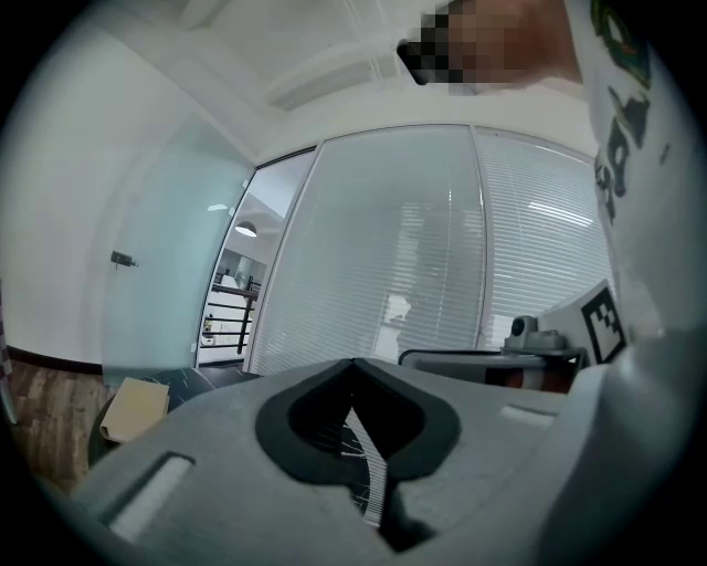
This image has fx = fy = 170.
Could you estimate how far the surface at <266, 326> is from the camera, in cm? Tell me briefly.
Roughly 90 cm.

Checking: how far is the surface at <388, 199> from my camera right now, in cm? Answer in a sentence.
Its depth is about 81 cm.

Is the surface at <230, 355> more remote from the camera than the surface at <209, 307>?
Yes

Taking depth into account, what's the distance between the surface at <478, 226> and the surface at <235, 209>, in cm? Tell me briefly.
~206 cm

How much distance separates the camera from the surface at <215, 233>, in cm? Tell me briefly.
Looks like 133 cm.

